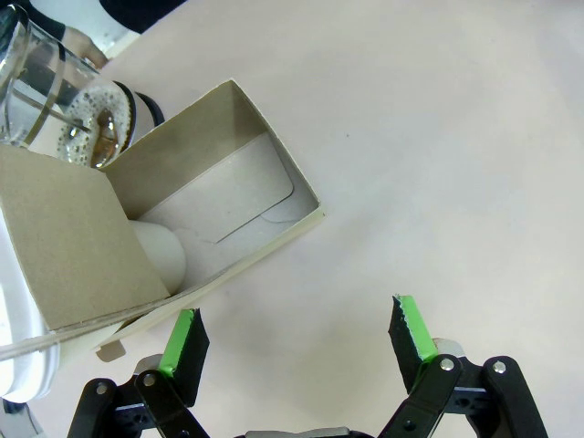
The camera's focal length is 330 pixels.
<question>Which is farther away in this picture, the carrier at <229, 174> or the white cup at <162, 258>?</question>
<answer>The carrier.</answer>
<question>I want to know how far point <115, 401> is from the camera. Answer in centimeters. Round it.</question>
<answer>8 centimetres.</answer>
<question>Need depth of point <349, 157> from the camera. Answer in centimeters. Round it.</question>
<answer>24 centimetres.</answer>
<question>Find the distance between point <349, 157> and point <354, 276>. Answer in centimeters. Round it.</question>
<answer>9 centimetres.</answer>
